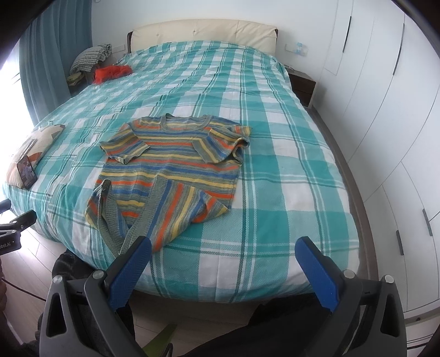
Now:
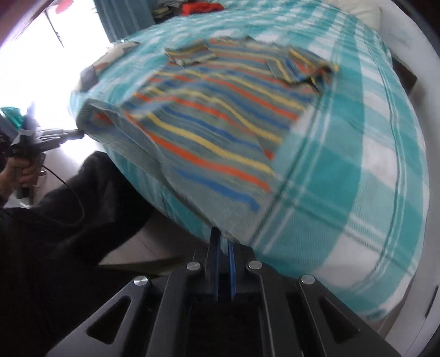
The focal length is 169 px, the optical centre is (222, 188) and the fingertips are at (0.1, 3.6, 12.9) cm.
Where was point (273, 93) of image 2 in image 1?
[209, 180]
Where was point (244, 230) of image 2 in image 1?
[230, 283]
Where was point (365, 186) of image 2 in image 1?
[293, 220]
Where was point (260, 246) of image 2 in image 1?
[244, 286]
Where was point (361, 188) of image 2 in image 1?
[291, 223]
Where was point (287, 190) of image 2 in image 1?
[246, 249]
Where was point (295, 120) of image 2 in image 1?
[232, 198]
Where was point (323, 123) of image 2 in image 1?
[252, 191]
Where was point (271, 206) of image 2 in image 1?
[240, 262]
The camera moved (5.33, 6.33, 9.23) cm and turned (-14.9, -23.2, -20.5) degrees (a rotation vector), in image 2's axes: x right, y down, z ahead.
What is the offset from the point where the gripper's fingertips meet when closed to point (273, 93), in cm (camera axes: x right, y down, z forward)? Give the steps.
In image 1: (209, 180)
Lens distortion: too large to triangulate
Depth ~ 23.3 cm
Right of the camera ~ 8.2 cm
Down from the camera ~ -15.3 cm
From the fingertips = (right, down, depth) - fingertips = (8.2, -15.3, 23.3) - (0.1, 3.6, 12.9) = (8.1, -18.9, 10.4) cm
If I closed now, would that point be between the fingertips? no
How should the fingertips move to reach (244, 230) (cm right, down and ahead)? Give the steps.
In image 1: (230, 283)
Lens distortion: too large to triangulate
Depth ~ 17.4 cm
Right of the camera ~ 2.4 cm
Down from the camera ~ 4.4 cm
From the fingertips = (right, down, depth) - fingertips = (2.4, 4.4, 17.4) - (0.1, 3.6, 12.9) = (2.3, 0.8, 4.5) cm
If I closed now, would that point be between the fingertips? no
